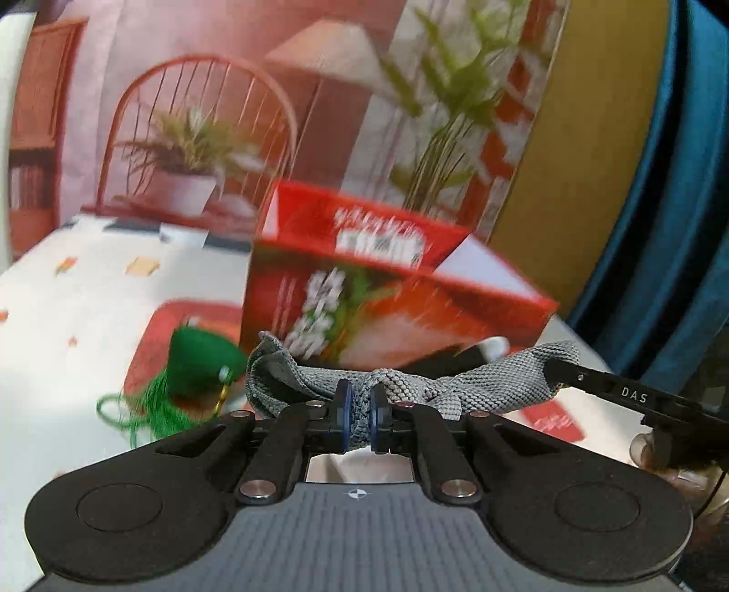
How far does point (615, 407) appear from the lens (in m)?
0.409

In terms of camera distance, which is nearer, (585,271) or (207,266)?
(207,266)

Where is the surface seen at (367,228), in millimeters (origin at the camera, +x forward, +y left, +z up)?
(461, -12, 104)

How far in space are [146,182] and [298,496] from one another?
0.709 m

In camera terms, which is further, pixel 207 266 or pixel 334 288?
pixel 207 266

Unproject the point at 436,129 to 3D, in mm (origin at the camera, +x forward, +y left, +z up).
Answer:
(625, -162, 360)

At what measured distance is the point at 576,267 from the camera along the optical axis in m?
0.706

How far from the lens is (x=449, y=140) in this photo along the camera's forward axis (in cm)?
64.1

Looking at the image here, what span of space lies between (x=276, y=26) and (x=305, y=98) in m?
0.163

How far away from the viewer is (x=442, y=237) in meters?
0.487

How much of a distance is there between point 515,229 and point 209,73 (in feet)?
2.471

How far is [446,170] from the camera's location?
676mm

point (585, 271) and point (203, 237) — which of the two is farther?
point (585, 271)

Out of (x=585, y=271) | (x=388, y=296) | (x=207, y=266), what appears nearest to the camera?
(x=388, y=296)

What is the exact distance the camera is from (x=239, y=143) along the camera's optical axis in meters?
0.570

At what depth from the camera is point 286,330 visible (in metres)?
0.273

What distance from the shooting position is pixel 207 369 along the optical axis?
0.226 metres

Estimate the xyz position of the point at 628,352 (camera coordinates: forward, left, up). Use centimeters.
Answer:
(50.2, -52.5, -9.5)

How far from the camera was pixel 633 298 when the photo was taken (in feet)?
1.731

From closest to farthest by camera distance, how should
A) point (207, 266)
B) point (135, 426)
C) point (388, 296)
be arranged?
point (135, 426)
point (388, 296)
point (207, 266)

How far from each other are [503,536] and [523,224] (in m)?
0.823

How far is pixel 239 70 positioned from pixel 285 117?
134 mm

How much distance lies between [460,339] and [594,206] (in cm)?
63.6
